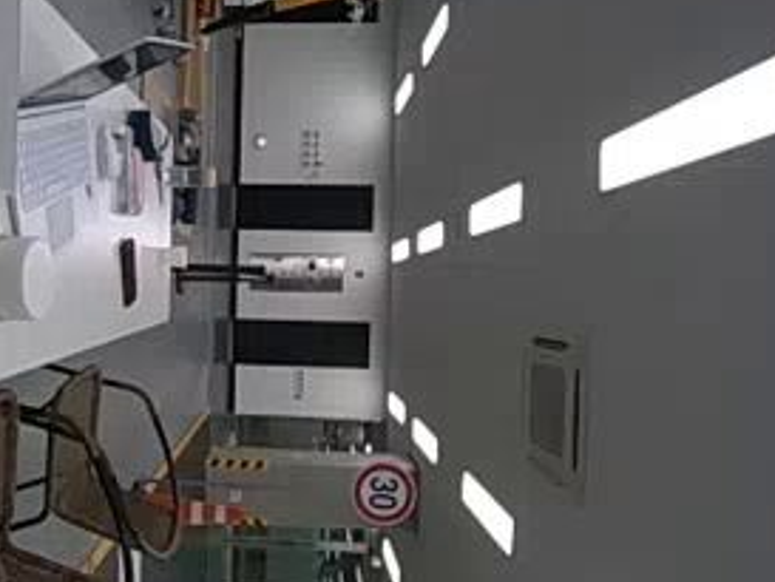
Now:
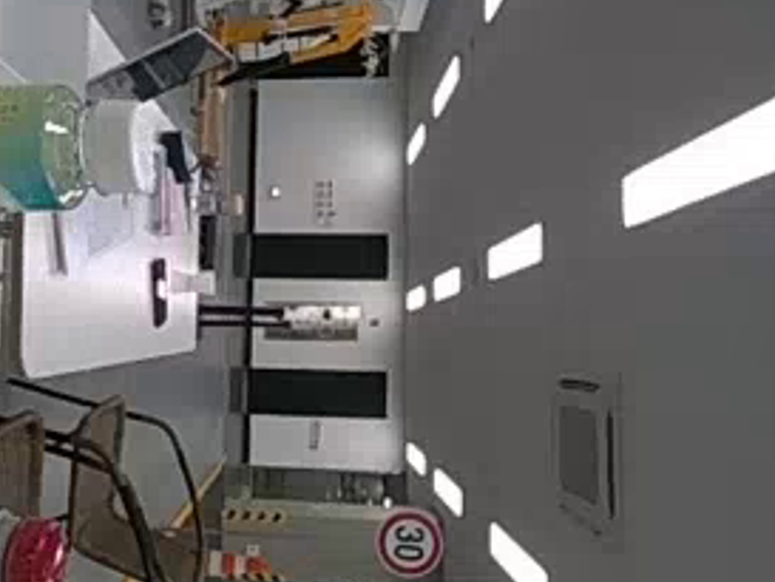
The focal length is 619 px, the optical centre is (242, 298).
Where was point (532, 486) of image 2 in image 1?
[503, 439]
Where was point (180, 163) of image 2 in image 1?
[147, 142]
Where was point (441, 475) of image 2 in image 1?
[419, 425]
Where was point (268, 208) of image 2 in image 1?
[253, 158]
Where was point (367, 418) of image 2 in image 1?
[351, 368]
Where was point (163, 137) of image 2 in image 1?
[130, 117]
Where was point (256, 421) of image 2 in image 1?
[242, 371]
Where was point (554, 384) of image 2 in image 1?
[528, 342]
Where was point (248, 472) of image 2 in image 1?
[233, 420]
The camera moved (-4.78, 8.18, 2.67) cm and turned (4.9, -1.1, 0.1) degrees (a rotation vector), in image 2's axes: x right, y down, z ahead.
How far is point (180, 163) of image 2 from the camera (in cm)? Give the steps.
In image 1: (147, 142)
Lens distortion: small
With the camera's turn undone = (147, 142) rotated by (-4.9, 1.1, -0.1) degrees = (160, 198)
Parallax in y = 198 - 163 = 35 px
Pixels from centre = 198 - 298 = -100 px
Depth = (focal length * move down - pixels from centre * move ahead) / parallax = (619 * 8.18 - (-100) * 2.67) / 35 = (5063.42 - (-267)) / 35 = 5330.42 / 35 = 152.3 cm
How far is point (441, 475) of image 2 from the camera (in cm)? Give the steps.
In image 1: (419, 425)
Lens distortion: small
With the camera's turn undone = (419, 425) rotated by (-4.9, 1.1, -0.1) degrees = (436, 482)
Parallax in y = 482 - 475 = 7 px, too small to triangulate
Depth by eye ≈ 697.6 cm
